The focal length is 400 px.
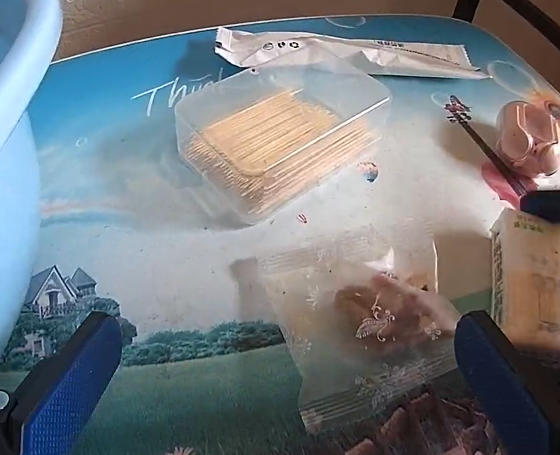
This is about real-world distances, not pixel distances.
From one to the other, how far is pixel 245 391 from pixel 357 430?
40 mm

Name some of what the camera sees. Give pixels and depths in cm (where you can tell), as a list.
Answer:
- picture-printed table (224,440): 11.7 cm
- pink case (529,139): 17.5 cm
- white sachet (341,54): 22.1 cm
- clear snack bag (354,317)

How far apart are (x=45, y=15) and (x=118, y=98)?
0.13 meters

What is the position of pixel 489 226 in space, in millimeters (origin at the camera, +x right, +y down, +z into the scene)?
(100, 1, 172)

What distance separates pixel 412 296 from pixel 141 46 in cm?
23.9

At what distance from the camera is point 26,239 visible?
12.7 centimetres

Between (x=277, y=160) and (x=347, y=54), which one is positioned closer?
(x=277, y=160)

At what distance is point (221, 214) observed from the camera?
17.0 cm

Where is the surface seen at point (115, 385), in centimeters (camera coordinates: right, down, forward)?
(-5.8, 5.7, 12.5)

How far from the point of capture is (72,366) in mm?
82

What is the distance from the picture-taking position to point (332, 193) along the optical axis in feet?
0.59

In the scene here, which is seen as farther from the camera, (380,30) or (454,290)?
(380,30)

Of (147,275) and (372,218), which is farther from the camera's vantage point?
(372,218)

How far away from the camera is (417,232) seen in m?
0.17

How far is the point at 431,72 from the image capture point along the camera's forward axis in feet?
0.75

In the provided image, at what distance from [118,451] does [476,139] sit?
0.758 ft

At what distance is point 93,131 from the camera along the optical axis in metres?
0.20

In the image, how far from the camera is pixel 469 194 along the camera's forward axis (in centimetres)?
18.2
